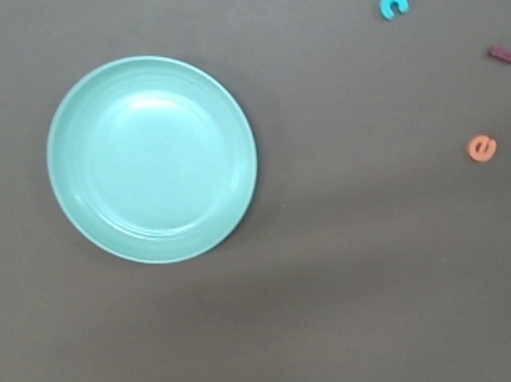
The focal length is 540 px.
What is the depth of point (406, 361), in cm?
58.8
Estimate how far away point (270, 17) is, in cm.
50.7
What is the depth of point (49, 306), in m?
0.570
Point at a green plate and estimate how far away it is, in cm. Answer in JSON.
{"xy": [150, 159], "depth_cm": 53.0}
